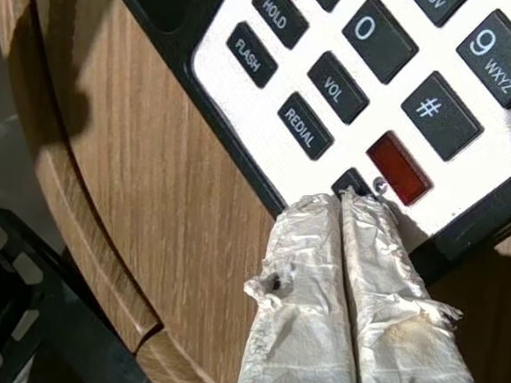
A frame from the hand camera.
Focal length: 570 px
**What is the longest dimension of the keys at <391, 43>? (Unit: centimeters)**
1.7 cm or so.

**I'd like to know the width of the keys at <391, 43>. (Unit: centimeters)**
About 1.1 cm across.

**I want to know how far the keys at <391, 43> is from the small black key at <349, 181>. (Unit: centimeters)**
I get 3.3 cm.

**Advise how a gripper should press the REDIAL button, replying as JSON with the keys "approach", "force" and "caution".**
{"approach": "Close the fingers and push straight down on the centre of the button", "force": "light", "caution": "Avoid touching the neighbouring buttons or sliding the phone"}

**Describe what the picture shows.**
Two gripper fingers wrapped in worn, whitish tape reach over the keypad of a black and silver phone on a wooden surface.

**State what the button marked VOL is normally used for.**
It is used to adjust the phone's volume.

